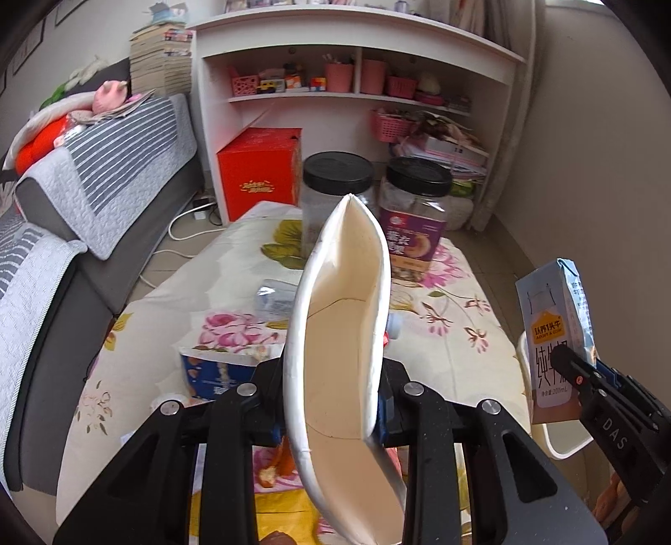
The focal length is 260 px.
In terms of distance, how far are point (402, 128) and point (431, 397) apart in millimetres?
1045

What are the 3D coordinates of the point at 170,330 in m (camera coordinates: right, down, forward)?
(-0.228, 0.076, 0.309)

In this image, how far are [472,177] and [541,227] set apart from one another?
0.311 meters

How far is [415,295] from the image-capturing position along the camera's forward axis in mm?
367

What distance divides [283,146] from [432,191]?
0.655m

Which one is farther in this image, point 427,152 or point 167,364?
point 427,152

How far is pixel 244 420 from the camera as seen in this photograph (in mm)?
63

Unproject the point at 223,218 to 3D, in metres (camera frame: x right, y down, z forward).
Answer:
(-0.403, -0.222, 0.892)

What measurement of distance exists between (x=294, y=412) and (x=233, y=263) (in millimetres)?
382

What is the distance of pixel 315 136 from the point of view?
1063mm

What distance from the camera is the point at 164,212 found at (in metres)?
0.787

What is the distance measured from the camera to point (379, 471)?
0.061 m

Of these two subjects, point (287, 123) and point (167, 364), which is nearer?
point (167, 364)

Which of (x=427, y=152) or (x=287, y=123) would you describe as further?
(x=287, y=123)

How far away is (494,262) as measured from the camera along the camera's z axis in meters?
0.834

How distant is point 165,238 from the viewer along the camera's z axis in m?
0.840

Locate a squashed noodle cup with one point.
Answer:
(340, 336)

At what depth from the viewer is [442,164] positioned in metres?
0.760
